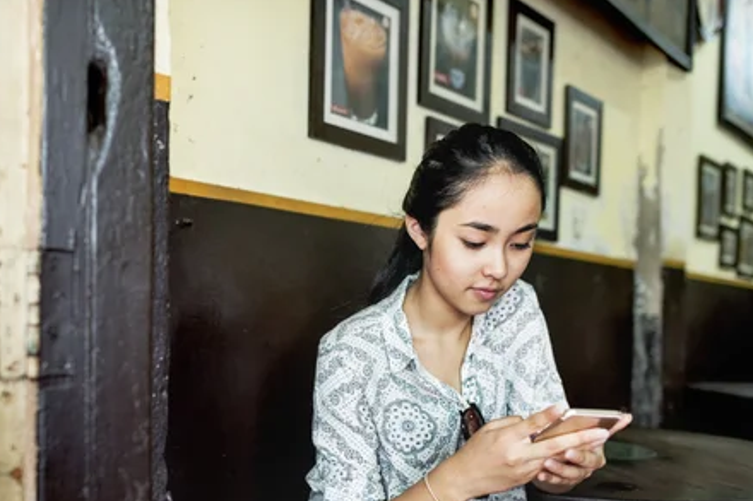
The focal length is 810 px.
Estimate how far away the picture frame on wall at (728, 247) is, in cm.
499.6
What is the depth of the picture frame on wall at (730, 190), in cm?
493.0
